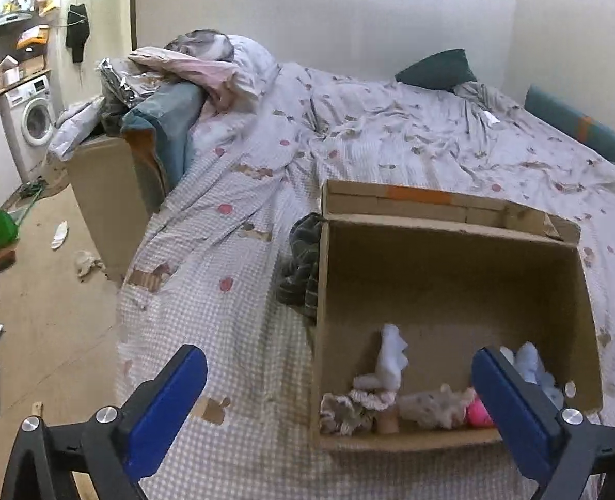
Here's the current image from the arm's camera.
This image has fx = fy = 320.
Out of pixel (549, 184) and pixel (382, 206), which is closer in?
Pixel (382, 206).

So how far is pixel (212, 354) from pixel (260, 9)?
They're about 1582 mm apart.

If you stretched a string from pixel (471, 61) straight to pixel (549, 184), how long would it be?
My estimate is 1127 mm.

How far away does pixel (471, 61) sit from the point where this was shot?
I'd say 1371 mm.

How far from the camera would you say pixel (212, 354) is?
326 mm, roughly.

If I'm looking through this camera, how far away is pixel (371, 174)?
Estimated at 637 mm.

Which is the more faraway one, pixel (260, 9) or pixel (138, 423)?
Pixel (260, 9) is deeper.

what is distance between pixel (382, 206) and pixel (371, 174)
Around 220 mm.

